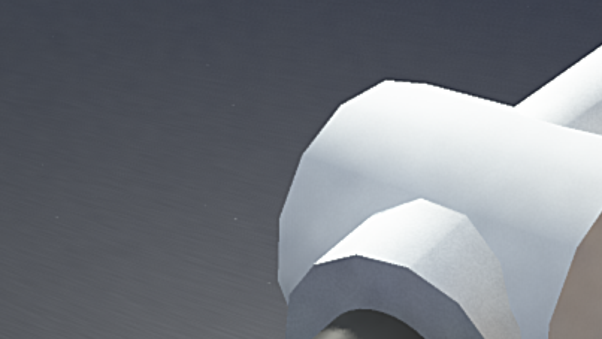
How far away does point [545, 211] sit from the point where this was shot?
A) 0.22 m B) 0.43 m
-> B
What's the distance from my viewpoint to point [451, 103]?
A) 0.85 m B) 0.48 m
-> B
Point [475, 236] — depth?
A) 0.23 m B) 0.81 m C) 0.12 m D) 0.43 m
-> D
